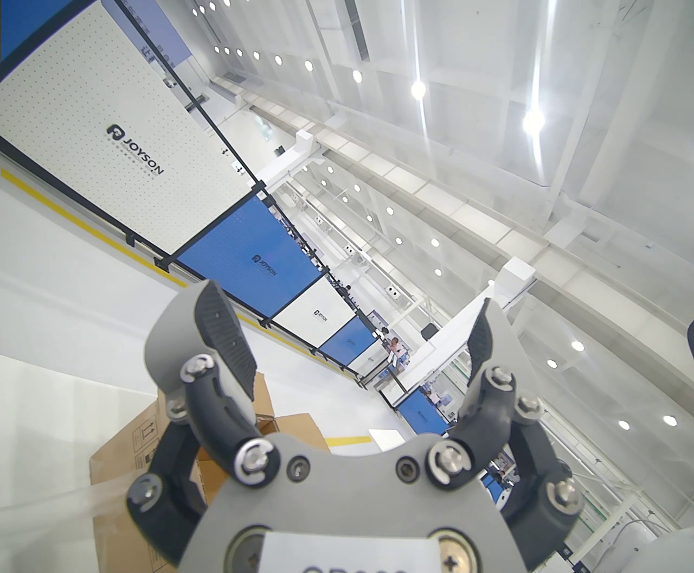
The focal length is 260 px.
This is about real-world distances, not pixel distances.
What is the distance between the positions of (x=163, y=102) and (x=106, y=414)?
2.06 meters

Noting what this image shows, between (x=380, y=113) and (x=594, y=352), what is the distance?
11036 millimetres

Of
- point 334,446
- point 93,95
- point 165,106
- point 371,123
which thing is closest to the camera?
point 93,95

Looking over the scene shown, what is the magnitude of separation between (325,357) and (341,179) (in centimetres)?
961.9

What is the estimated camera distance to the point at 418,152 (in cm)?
967.6

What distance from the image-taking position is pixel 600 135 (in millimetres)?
5419

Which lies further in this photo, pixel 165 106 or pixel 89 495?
pixel 165 106

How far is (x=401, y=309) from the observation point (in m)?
10.34

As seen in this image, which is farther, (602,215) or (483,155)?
(483,155)

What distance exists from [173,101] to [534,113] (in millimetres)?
8019

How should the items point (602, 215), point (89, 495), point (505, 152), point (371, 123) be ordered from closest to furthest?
point (89, 495), point (602, 215), point (505, 152), point (371, 123)

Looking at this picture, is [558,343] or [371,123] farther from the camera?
[371,123]

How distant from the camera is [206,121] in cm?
185.8

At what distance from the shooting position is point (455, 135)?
329.34 inches

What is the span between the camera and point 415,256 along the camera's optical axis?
1137.3cm

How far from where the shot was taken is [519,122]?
6704 mm

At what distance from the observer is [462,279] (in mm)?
10247

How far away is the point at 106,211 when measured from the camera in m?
1.82

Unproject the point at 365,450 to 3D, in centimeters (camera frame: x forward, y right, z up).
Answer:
(342.4, 15.3, -221.3)

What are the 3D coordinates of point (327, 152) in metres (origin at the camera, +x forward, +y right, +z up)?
(12.441, -1.261, 6.503)

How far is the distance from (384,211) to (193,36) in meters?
13.02

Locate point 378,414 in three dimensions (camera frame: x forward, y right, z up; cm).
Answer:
(555.6, 53.1, -278.7)

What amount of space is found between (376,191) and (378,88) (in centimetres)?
364.0
